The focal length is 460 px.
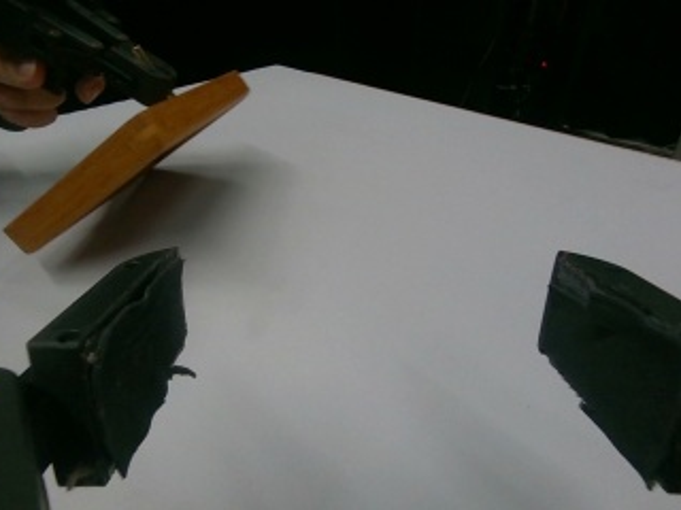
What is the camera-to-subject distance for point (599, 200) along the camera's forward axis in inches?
13.96

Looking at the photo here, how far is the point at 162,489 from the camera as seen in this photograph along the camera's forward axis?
17.1 cm

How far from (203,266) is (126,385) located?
224 millimetres

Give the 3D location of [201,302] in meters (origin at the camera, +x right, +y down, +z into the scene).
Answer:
(-0.079, 0.027, 0.259)

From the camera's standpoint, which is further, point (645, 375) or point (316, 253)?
point (316, 253)

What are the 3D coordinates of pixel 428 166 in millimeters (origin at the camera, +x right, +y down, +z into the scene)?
(76, -77, 407)

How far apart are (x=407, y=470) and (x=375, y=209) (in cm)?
20.3

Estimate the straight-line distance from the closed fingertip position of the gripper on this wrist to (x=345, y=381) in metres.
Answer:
0.11

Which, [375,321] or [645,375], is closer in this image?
[645,375]

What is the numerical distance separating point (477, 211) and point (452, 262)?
70 mm

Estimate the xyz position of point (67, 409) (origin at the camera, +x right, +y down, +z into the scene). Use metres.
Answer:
(-0.038, 0.021, 0.062)

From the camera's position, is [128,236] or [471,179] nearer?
[128,236]

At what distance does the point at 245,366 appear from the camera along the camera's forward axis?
220 millimetres

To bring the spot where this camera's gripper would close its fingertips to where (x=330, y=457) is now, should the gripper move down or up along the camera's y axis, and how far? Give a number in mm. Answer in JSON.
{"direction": "down", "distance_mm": 74}

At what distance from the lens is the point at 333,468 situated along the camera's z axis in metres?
0.18

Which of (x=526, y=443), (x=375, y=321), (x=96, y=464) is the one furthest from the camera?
(x=375, y=321)

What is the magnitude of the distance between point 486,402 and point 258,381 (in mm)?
102

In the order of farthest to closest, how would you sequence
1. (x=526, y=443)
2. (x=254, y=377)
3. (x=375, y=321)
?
(x=375, y=321), (x=254, y=377), (x=526, y=443)

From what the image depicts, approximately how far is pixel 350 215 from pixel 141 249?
0.15 metres

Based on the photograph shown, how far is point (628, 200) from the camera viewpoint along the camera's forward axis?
0.35m

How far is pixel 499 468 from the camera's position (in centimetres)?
18.0

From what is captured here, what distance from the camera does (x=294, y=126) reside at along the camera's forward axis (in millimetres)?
496

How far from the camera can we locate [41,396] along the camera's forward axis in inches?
2.43

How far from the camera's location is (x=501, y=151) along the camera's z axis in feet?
1.42

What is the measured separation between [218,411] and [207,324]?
5.7 centimetres

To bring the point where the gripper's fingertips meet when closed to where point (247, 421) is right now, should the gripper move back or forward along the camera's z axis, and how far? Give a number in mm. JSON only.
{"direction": "forward", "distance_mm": 83}

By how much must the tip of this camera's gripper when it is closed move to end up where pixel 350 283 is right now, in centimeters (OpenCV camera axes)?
(0.2, 1.0, 16.0)
